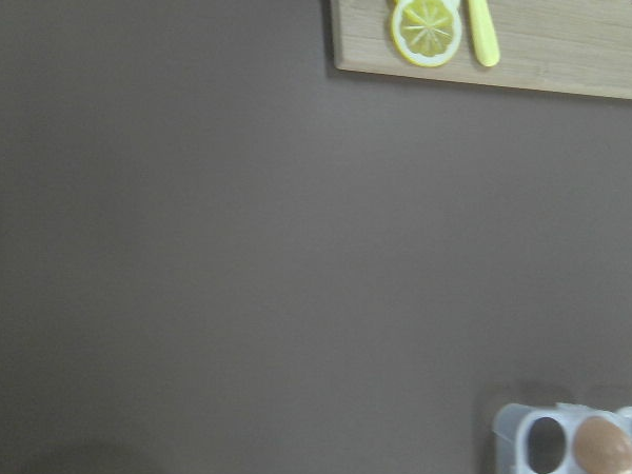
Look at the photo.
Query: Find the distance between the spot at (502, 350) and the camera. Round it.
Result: About 39cm.
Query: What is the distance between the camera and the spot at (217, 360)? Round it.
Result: About 33cm.
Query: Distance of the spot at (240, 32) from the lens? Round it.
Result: About 36cm.
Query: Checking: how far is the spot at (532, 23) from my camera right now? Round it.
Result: About 42cm.
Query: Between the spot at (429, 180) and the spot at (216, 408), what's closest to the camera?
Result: The spot at (216, 408).
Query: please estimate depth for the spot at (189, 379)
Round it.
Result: About 32cm.
